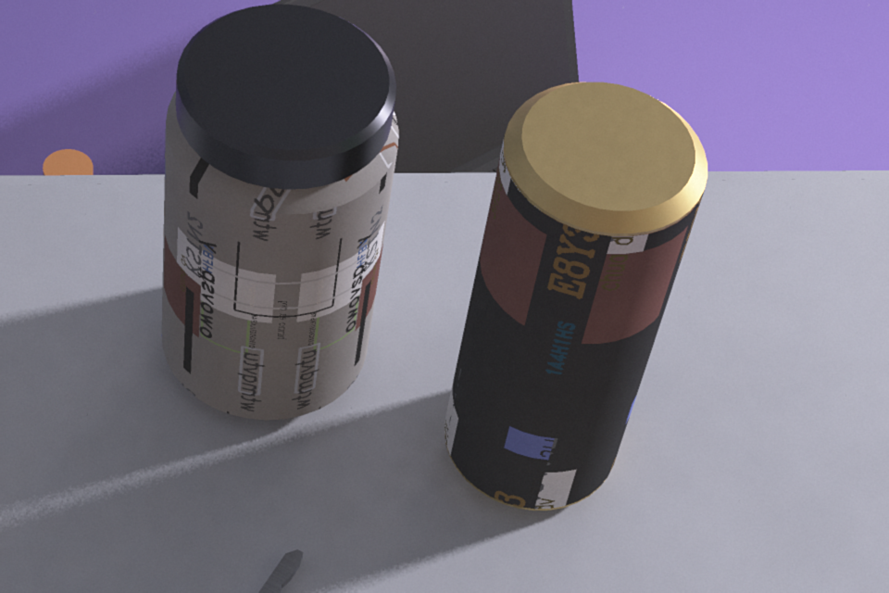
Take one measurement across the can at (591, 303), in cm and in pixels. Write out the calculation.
Physical size ≈ 5.1 cm
Edges: (477, 266), (658, 325)
Size in the image = √((658 − 477)² + (325 − 266)²) = 190 px
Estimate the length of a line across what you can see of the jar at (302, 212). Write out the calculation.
Physical size ≈ 6.2 cm
Edges: (164, 207), (386, 216)
Size in the image = √((386 − 164)² + (216 − 207)²) = 222 px
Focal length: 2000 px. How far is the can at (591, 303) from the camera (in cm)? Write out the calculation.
Distance = focal length × physical size / size in the image = 2000 × 5.1 / 190 = 53.7 cm
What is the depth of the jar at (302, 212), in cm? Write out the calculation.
Distance = focal length × physical size / size in the image = 2000 × 6.2 / 222 = 55.9 cm
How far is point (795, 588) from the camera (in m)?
0.59
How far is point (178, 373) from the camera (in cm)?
60.2
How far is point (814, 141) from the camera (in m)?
1.55
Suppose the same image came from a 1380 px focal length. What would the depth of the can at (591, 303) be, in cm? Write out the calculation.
Distance = focal length × physical size / size in the image = 1380 × 5.1 / 190 = 37.0 cm
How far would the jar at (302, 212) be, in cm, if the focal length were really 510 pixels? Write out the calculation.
Distance = focal length × physical size / size in the image = 510 × 6.2 / 222 = 14.2 cm
